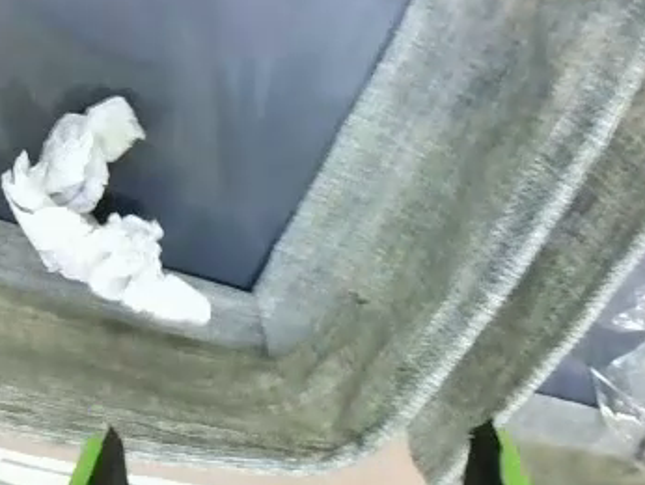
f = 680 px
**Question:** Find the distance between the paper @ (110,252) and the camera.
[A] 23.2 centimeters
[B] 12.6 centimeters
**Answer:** A

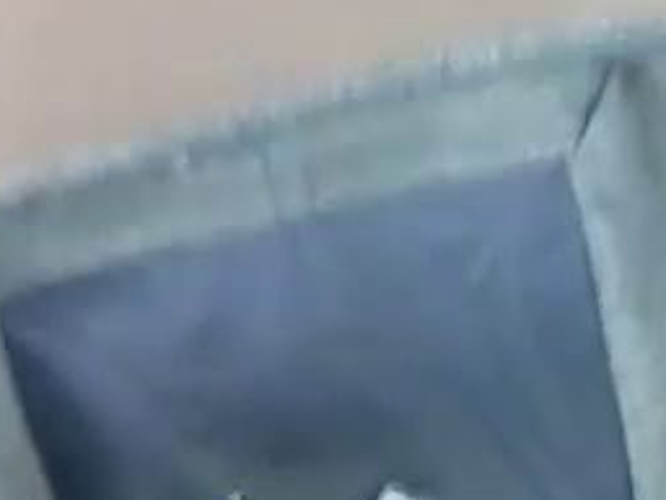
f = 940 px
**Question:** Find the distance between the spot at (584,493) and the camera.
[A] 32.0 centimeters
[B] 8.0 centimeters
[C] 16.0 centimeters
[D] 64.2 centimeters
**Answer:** A

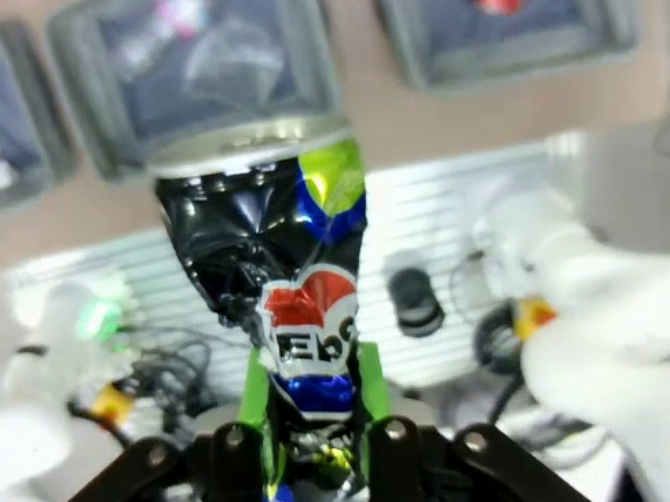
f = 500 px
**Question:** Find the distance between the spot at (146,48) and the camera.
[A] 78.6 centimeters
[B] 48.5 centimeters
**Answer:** B

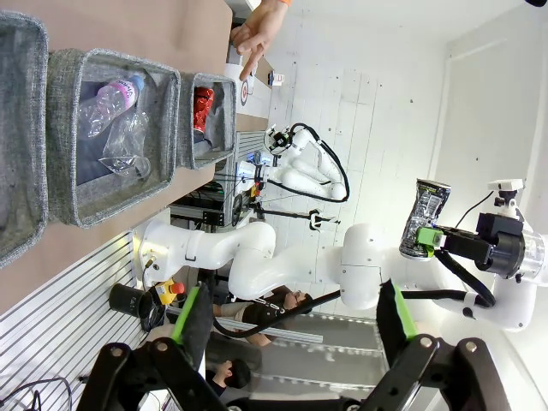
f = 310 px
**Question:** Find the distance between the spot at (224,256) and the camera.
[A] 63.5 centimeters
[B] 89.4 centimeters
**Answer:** B

